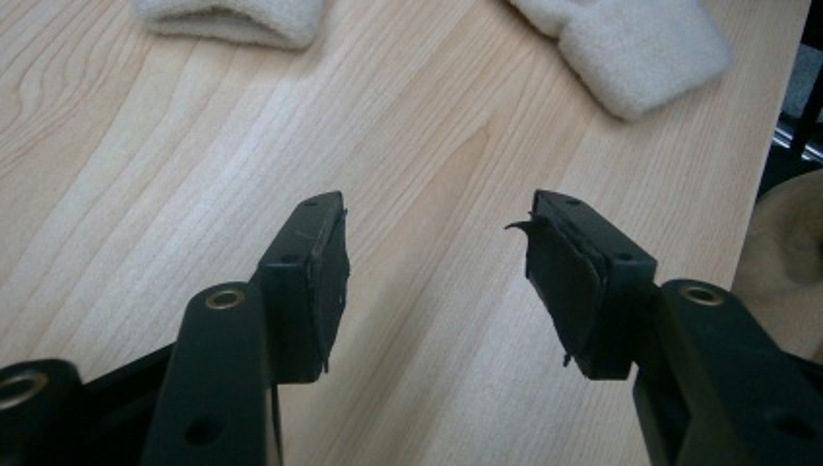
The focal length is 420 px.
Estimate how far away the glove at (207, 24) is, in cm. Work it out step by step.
Actual span ≈ 7.0 cm
Edges: (146, 24), (317, 24)
Span in pixels = 317 − 146 = 171 px
Depth = focal length × actual span ÷ span in pixels = 420 × 7.0 ÷ 171 = 17.2 cm
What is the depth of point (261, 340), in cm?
6.5
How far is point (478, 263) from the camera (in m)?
0.16
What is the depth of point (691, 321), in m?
0.06
